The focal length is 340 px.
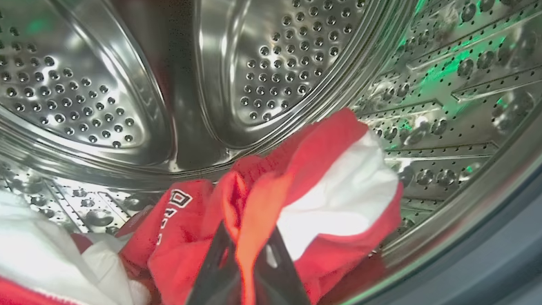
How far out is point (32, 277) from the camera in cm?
13.3

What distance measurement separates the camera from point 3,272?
0.128m

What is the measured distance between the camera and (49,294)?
129mm

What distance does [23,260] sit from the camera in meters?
0.136

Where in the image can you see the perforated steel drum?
(81, 67)

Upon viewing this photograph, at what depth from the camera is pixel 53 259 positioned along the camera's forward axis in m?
0.141

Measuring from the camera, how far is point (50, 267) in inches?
5.46
